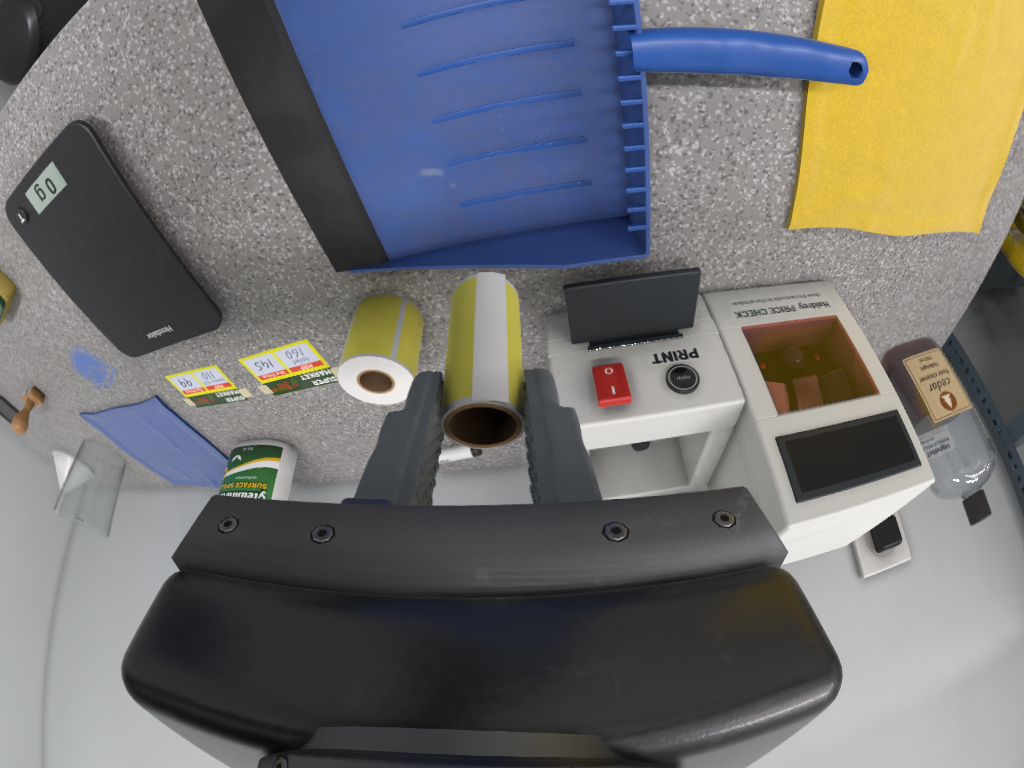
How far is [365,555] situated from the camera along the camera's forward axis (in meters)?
0.065

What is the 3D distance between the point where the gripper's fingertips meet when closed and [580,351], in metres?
0.164

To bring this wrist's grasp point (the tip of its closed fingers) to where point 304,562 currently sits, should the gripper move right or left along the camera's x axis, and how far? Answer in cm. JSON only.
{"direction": "left", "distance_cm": 2.4}

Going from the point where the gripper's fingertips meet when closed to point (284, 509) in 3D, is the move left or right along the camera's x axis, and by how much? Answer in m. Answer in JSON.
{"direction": "left", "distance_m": 0.033}

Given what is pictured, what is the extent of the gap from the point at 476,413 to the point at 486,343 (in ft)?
0.099

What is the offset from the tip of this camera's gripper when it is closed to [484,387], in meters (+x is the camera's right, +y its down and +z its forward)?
(0.002, -0.002, -0.025)

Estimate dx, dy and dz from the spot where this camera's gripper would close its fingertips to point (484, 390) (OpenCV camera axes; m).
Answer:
(0.002, -0.001, -0.025)

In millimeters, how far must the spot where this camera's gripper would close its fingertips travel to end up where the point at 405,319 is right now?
176

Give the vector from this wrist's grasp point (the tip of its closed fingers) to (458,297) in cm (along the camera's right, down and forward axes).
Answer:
(-1.1, -3.8, 0.9)

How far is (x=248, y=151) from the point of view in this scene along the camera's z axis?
0.706 feet

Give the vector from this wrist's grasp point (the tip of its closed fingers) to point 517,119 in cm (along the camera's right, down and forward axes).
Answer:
(1.4, -15.3, 5.3)

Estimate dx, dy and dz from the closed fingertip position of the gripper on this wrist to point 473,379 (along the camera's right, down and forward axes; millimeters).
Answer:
(-2, -5, -22)

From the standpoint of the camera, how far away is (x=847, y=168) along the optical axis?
22.2cm

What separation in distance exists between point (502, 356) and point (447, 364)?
0.069 feet

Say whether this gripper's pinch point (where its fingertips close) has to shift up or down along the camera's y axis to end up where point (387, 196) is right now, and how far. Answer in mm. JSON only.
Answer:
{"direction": "up", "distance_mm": 122}

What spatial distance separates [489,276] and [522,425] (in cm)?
6.4

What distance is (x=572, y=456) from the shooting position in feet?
0.360

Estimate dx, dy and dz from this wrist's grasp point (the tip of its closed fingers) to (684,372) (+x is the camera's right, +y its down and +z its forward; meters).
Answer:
(0.128, -0.011, 0.118)

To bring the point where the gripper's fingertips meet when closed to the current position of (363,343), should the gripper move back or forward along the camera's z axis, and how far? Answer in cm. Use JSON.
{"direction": "forward", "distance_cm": 12.7}

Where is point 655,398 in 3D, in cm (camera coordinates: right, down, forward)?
(9.5, 1.0, 27.8)
